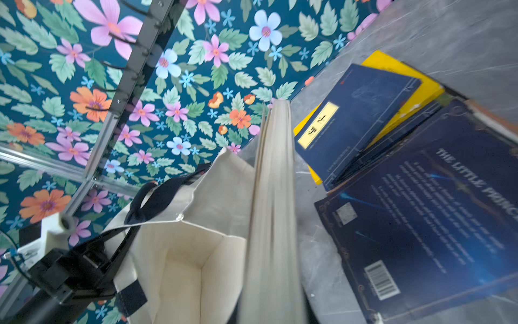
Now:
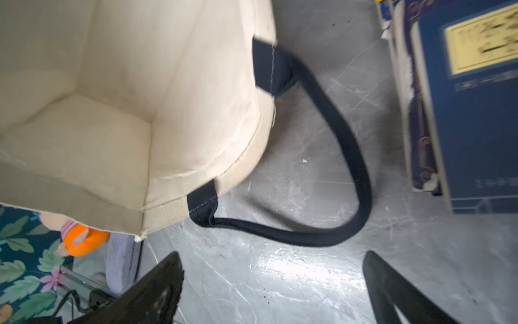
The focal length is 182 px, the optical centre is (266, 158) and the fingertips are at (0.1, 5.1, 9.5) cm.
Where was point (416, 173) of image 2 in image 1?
[366, 314]
